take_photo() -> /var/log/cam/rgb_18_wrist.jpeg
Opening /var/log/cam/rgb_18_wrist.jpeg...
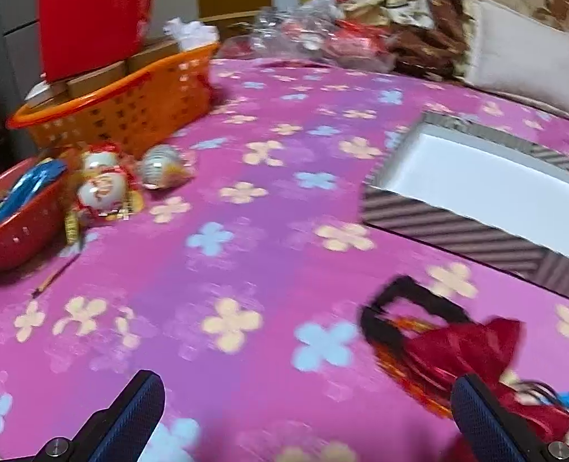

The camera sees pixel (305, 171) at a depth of 0.357 meters.
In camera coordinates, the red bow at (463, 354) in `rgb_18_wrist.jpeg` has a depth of 0.149 meters.
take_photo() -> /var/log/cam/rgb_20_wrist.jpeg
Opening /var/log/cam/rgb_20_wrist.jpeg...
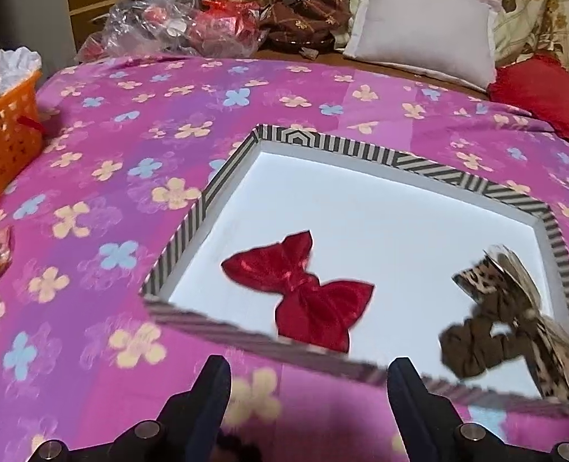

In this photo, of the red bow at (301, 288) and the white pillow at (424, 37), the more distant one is the white pillow.
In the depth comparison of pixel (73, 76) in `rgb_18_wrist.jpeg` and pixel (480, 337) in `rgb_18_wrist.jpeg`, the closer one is pixel (480, 337) in `rgb_18_wrist.jpeg`.
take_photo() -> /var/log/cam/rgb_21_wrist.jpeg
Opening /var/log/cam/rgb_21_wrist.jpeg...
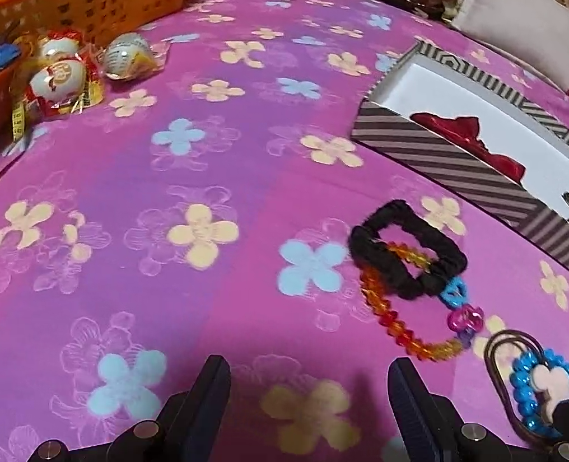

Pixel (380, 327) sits 0.163 meters from the camera.
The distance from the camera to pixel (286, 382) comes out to 0.142 meters.
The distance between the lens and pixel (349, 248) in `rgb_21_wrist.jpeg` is 0.191 meters.
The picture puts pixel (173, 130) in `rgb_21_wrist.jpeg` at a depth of 0.237 meters.
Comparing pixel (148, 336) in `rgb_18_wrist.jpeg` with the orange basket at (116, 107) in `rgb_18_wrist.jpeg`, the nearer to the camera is pixel (148, 336) in `rgb_18_wrist.jpeg`.
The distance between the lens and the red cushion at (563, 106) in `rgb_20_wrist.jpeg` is 0.557 meters.
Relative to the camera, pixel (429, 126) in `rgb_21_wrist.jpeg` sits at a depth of 0.260 meters.
